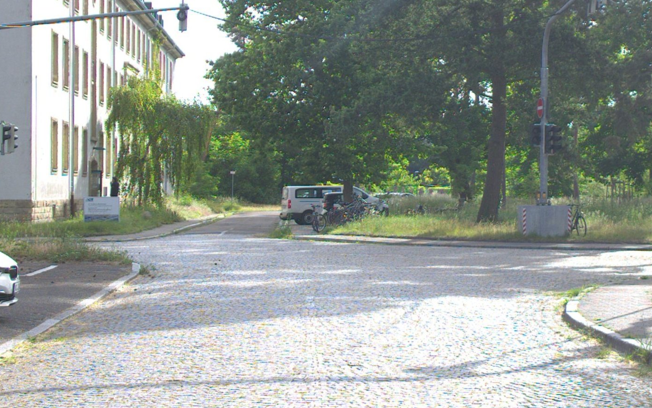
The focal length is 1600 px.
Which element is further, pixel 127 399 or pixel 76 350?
pixel 76 350

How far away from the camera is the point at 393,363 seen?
14417mm

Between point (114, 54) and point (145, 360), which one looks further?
point (114, 54)

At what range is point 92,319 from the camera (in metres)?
20.6

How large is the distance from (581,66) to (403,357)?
41.3 metres

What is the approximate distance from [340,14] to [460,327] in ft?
174

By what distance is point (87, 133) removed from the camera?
6831cm

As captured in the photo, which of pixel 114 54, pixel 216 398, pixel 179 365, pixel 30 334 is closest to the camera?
pixel 216 398

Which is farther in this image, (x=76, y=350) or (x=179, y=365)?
(x=76, y=350)

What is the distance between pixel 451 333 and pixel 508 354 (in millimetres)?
2270

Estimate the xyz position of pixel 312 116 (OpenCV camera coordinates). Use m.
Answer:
(-0.56, -3.58, 66.27)

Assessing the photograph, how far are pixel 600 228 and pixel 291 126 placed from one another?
1742cm

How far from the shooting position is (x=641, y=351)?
1541 centimetres

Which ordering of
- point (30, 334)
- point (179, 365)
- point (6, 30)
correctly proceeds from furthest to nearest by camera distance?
1. point (6, 30)
2. point (30, 334)
3. point (179, 365)

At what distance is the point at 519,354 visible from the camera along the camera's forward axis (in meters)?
15.6

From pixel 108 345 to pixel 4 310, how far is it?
189cm

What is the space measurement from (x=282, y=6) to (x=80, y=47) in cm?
874

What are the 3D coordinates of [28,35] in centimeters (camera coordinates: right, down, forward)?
(-1090, -611, 5853)

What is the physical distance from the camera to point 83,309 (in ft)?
70.8

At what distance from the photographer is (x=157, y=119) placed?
7736 cm

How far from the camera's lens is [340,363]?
47.0 feet

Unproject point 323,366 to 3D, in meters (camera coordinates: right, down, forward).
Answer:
(-0.02, 1.42, 14.07)

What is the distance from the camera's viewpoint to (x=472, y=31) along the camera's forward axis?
2031 inches
